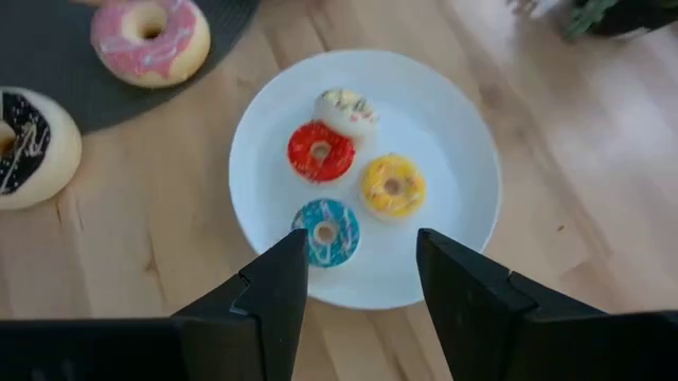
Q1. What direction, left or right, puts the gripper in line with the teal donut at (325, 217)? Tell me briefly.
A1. Left, as far as I can tell.

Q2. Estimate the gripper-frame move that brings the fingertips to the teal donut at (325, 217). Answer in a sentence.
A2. Move the gripper 1.9 cm left, 4.5 cm down and 11.9 cm forward.

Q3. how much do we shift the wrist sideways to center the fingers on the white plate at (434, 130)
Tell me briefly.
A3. It comes to 6.8 cm right.

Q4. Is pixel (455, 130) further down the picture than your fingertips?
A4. No.

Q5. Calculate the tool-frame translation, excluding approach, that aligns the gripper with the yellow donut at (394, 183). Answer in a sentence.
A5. It's 3.0 cm right and 2.8 cm down in the gripper's frame.

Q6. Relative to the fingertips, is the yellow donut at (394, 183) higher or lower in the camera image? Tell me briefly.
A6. In the camera image, the yellow donut at (394, 183) appears higher than the fingertips.

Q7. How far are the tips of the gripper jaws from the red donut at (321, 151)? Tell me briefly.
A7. My estimate: 15.5 cm.

